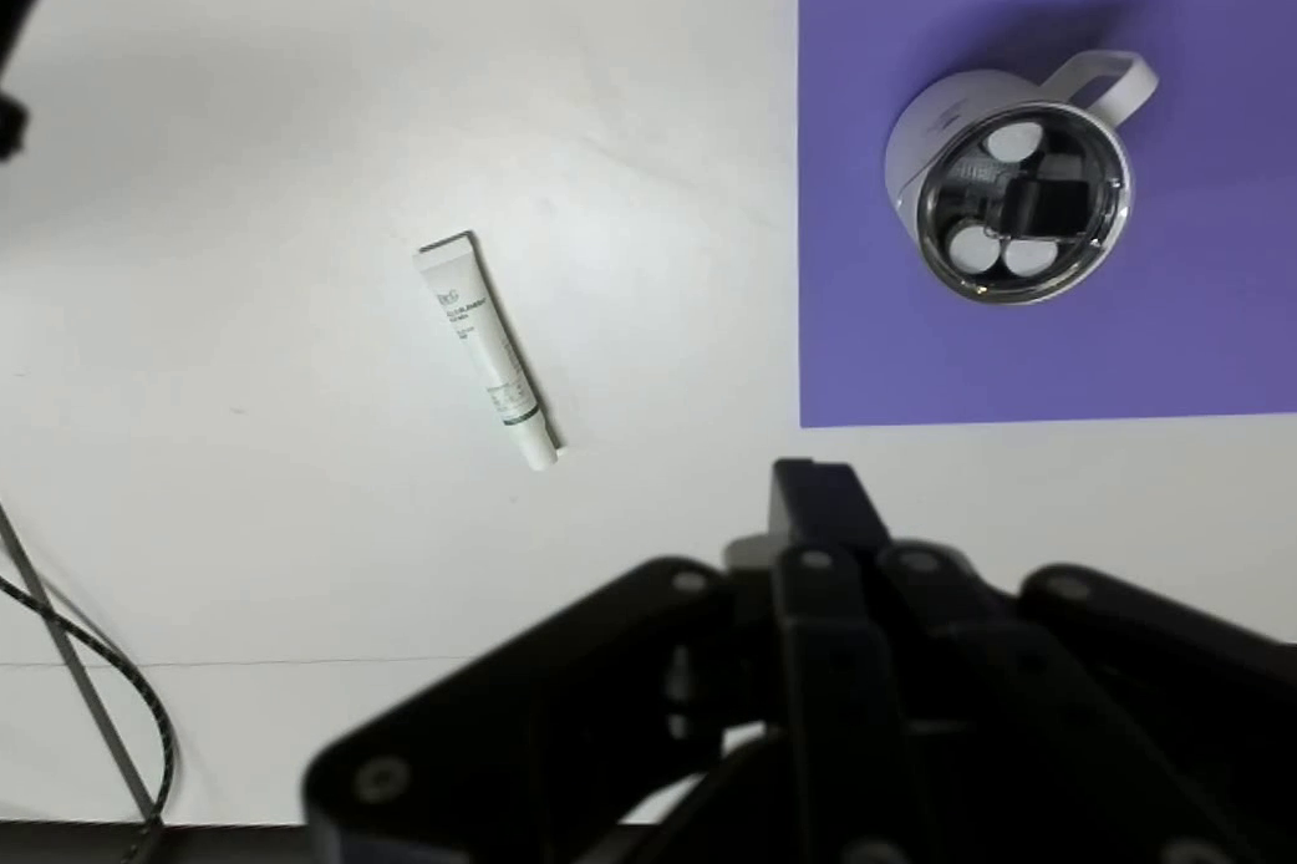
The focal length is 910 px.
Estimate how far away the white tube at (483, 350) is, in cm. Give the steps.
Real size ≈ 14.1 cm
Edges: (439, 243), (533, 468)
Size in pixels = sqrt((533 - 439)^2 + (468 - 243)^2) = 244 px
Depth = focal length * real size / size in pixels = 910 * 14.1 / 244 = 52.6 cm
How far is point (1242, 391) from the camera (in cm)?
50.8
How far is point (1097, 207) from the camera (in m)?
0.374
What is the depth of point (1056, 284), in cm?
39.0
